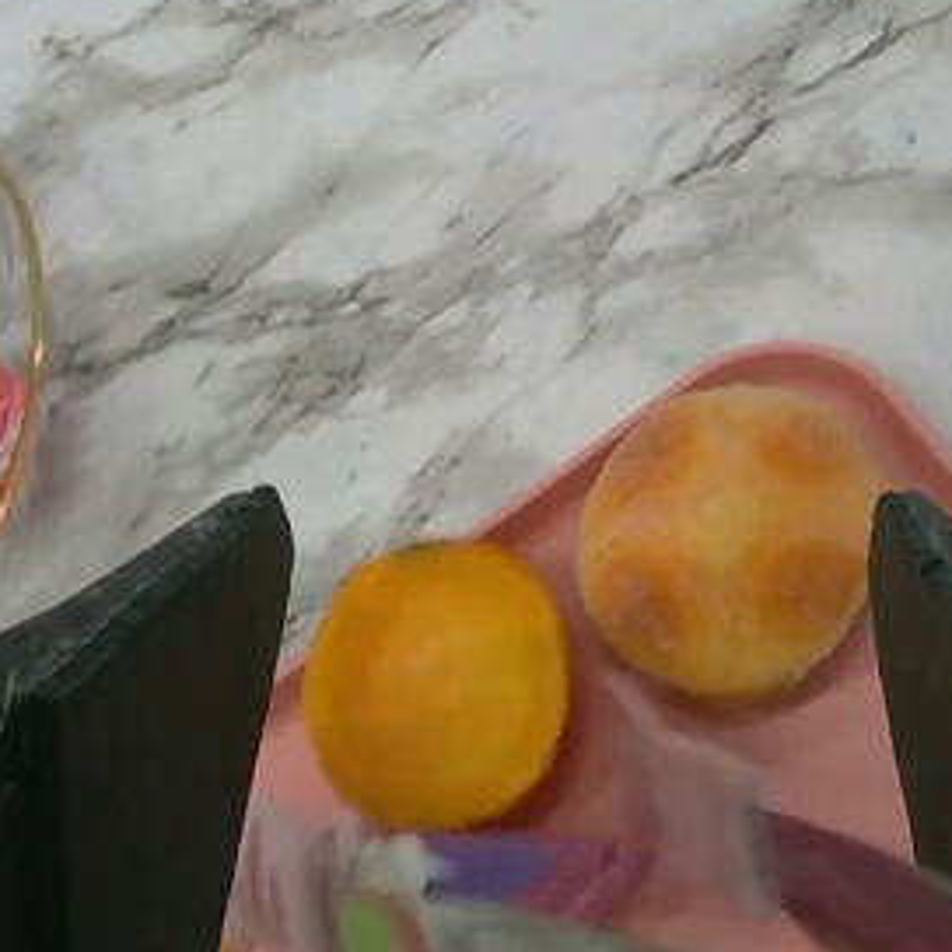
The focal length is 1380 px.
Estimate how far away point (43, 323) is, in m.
0.366
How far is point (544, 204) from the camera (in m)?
0.373
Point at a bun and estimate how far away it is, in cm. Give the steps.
Position in the image: (726, 516)
Edges: (709, 694), (741, 388)
Size in the image = √((741 - 709)² + (694 - 388)²) = 308 px
True size ≈ 6.5 cm
Distance from the camera = focal length × true size / size in the image = 1380 × 6.5 / 308 = 29.1 cm
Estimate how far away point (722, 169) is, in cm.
36.1
